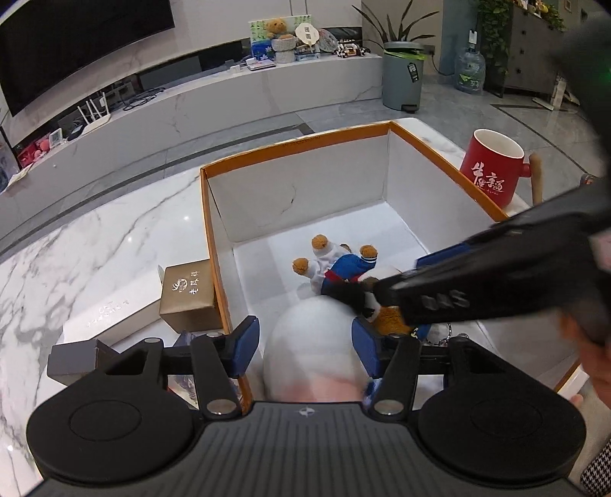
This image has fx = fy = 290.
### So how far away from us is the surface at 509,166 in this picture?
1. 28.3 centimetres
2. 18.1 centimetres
1

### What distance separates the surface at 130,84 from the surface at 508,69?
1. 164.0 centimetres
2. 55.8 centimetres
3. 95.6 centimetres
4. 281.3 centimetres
4

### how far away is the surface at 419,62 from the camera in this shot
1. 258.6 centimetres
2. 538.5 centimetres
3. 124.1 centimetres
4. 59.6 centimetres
3

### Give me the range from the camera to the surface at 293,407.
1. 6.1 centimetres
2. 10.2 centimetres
1

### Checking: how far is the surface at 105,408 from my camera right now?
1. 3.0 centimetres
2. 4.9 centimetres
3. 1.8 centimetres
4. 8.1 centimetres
2

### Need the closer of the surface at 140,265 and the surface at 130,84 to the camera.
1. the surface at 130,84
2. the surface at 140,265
2

